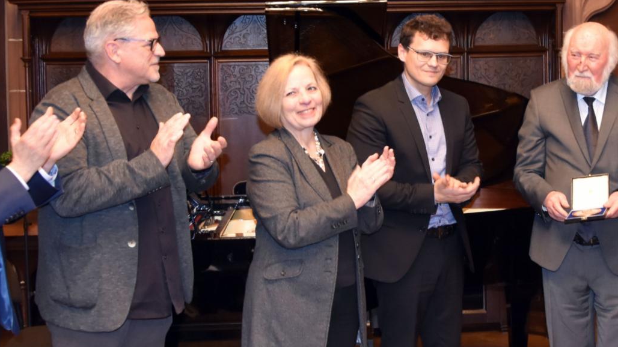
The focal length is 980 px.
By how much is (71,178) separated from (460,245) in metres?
1.43

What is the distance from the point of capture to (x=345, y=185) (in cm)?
313

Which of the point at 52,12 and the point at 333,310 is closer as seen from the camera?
the point at 333,310

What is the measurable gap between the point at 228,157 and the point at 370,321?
2.57 metres

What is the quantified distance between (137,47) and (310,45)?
1378 mm

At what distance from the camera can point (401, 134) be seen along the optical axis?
340 centimetres

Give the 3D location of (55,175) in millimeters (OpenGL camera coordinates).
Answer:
(-683, -5, -2732)

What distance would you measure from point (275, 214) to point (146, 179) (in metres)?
0.39

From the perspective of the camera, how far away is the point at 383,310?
11.1ft

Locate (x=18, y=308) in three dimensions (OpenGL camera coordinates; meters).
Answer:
(-1.33, -0.62, -4.65)

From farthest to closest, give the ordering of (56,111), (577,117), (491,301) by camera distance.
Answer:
(491,301), (577,117), (56,111)

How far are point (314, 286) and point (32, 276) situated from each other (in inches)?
114

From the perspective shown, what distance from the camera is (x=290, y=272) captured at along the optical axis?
9.81 ft

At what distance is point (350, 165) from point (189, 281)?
2.08 ft

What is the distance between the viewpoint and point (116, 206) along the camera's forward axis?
114 inches

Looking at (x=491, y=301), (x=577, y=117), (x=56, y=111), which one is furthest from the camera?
(x=491, y=301)

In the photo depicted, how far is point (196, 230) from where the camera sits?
3697mm

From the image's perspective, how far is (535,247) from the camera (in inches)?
139

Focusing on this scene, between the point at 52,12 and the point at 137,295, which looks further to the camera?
the point at 52,12

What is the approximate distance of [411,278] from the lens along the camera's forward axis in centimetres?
336

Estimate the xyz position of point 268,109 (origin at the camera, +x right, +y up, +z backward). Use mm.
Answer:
(-123, 197, -3052)

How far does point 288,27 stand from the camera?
410cm
